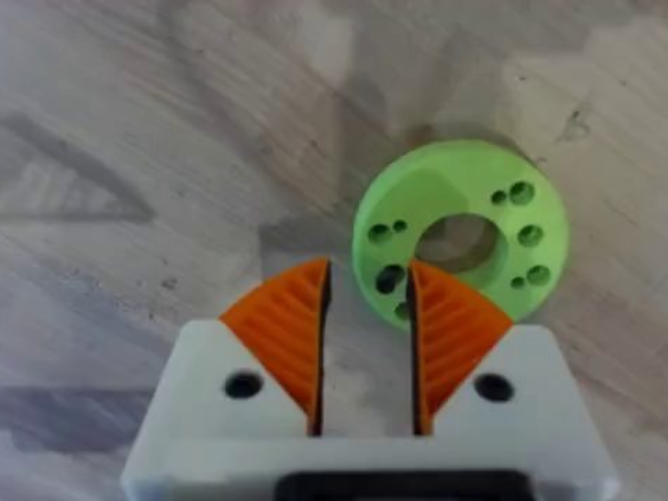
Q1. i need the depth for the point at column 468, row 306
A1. Roughly 17.1 centimeters from the viewpoint.

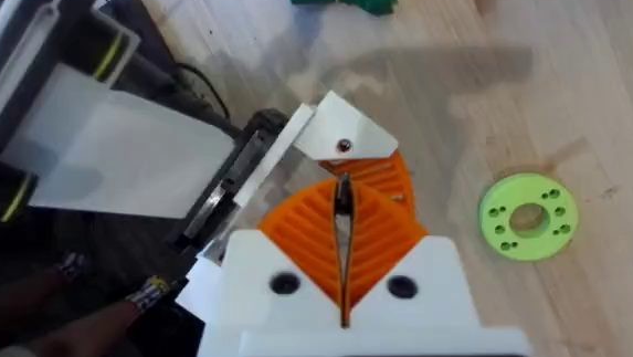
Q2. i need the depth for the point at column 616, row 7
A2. Roughly 34.2 centimeters from the viewpoint.

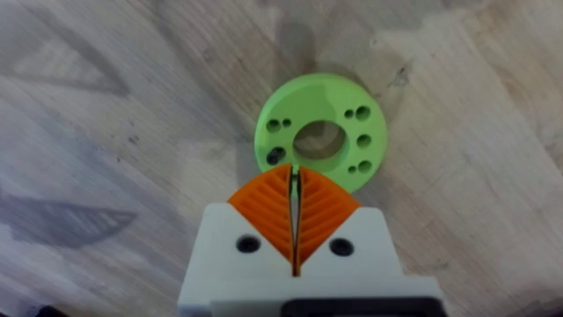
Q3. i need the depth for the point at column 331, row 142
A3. Roughly 22.9 centimeters from the viewpoint.

